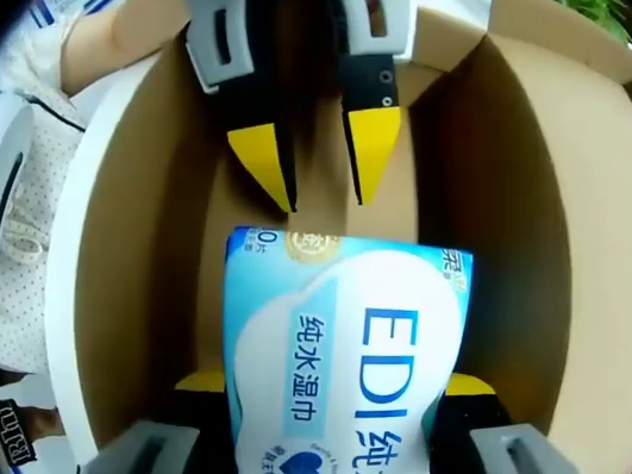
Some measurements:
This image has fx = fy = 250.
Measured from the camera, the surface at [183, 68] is 88 millimeters away.
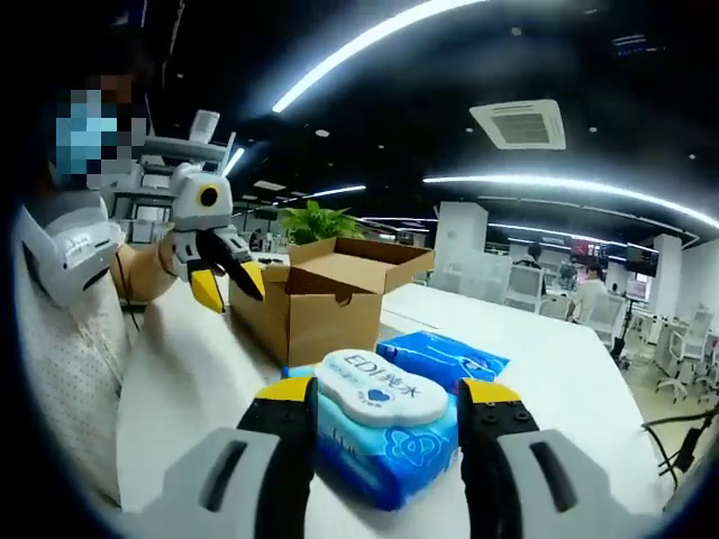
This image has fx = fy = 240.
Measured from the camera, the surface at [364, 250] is 545 millimeters away.
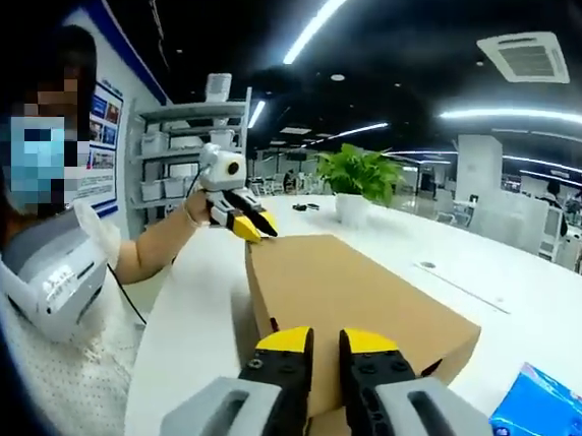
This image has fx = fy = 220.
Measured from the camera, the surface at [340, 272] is 219 millimeters away.
